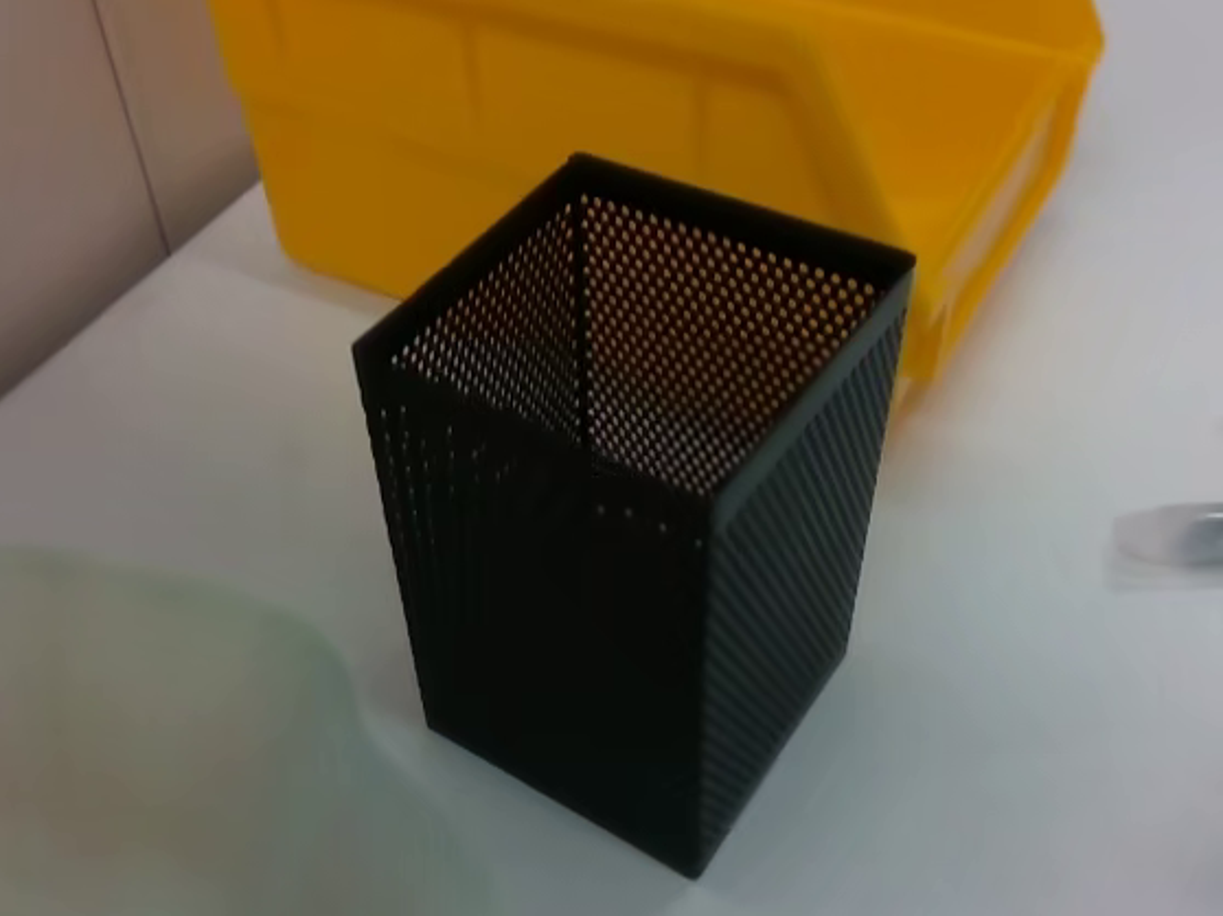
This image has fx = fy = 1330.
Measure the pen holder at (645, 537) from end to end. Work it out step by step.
Physical span ≈ 12.9 cm
Opposite edges: (516, 777), (693, 187)
Apparent span = √((693 - 516)² + (777 - 187)²) = 616 px
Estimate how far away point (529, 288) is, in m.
0.263
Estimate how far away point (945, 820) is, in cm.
27.8
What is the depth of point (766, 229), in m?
0.245
